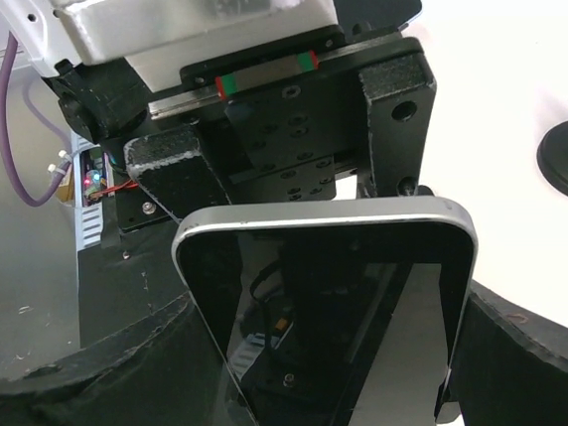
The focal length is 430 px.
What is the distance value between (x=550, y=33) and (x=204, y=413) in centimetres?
68.5

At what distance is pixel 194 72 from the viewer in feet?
0.414

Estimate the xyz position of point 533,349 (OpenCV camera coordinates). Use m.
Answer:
(0.048, 0.026, 0.076)

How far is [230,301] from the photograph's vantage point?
11.5cm

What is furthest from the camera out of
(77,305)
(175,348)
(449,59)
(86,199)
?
(449,59)

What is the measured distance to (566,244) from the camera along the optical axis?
0.388 m

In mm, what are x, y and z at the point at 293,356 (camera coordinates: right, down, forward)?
(3, 44, 130)

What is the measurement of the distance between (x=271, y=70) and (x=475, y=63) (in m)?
0.534

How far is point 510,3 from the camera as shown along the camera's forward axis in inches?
24.73

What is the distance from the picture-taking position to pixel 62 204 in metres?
0.522

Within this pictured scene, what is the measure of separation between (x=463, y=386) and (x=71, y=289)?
427 millimetres

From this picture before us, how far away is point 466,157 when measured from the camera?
46.8cm

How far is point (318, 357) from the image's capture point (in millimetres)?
129

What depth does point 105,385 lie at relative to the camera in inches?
2.81

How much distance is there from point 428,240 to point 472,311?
2.5 cm

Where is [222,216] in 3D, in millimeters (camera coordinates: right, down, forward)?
(-14, 1, 103)

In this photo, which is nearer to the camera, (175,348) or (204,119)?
(175,348)

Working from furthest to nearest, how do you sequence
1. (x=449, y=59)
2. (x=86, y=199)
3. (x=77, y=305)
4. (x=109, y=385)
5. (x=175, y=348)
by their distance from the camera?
(x=449, y=59) → (x=86, y=199) → (x=77, y=305) → (x=175, y=348) → (x=109, y=385)

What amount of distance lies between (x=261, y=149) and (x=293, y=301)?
0.183 ft

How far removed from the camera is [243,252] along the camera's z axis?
4.13 inches

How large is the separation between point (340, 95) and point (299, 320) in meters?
0.069

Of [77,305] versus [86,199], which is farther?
[86,199]

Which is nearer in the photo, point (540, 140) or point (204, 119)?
point (204, 119)
